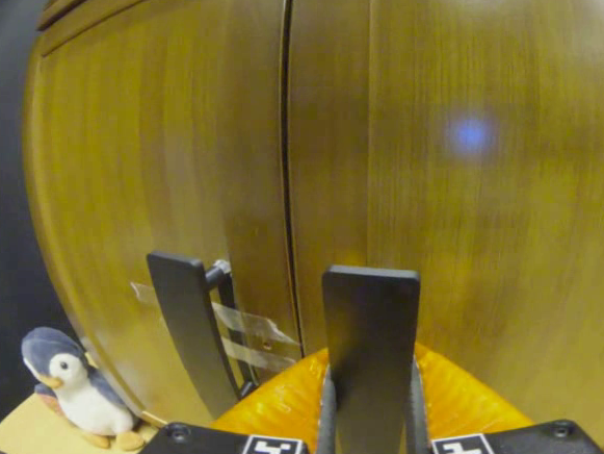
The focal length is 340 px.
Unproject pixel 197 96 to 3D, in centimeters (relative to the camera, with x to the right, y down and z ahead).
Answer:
(-5.1, -6.6, 14.1)

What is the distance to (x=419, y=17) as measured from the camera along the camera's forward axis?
0.094m

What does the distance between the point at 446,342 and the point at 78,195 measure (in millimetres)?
249

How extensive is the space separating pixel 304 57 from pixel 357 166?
53 mm

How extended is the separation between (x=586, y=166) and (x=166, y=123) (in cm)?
18.3

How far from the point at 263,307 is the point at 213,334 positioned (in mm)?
35

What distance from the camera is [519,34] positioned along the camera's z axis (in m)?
0.082

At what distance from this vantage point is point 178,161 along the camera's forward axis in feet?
0.515

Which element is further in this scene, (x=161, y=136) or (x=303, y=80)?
(x=161, y=136)

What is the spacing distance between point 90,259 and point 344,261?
0.660 ft

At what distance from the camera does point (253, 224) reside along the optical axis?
0.502 ft

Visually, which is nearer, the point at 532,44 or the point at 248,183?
the point at 532,44

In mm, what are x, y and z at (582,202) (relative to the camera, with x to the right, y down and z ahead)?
(101, -10, 93)

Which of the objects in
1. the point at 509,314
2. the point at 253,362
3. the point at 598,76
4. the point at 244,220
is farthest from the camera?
the point at 253,362

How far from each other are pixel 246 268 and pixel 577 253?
14.7 centimetres

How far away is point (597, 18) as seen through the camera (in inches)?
2.52

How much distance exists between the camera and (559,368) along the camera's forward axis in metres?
0.119

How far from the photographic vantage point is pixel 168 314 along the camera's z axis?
147 mm

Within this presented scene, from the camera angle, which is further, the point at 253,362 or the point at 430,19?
the point at 253,362

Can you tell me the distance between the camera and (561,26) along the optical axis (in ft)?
0.239

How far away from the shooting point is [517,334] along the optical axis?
122mm

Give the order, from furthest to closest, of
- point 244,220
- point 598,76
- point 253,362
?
point 253,362, point 244,220, point 598,76

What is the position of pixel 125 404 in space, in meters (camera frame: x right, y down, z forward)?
(-0.267, 0.279, 0.372)
